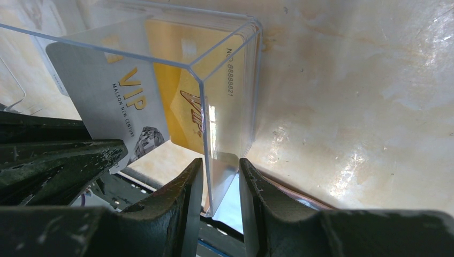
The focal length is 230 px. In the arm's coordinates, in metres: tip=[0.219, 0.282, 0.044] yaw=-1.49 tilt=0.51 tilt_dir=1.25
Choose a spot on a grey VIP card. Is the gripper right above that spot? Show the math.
Grey VIP card: at (109, 80)
Spot straight below the gripper: (240, 134)
Gap right in the picture ~ -0.053 m
Gap up in the picture ~ 0.054 m
Picture right, in the arm's axes = (cos(yaw), sin(yaw)) = (cos(-1.49), sin(-1.49)) = (0.081, -0.997)
Picture up, in the arm's axes = (-sin(yaw), cos(yaw)) = (0.997, 0.081)
Move = gap right * picture right + gap up * picture up = -0.053 * (0.081, -0.997) + 0.054 * (0.997, 0.081) = (0.050, 0.057) m
New position = tip + move = (0.219, 0.282) + (0.050, 0.057) = (0.269, 0.339) m
Length of the move = sqrt(0.050**2 + 0.057**2) = 0.076 m
Lined up (within 0.02 m)? 0.076 >= 0.02, so no
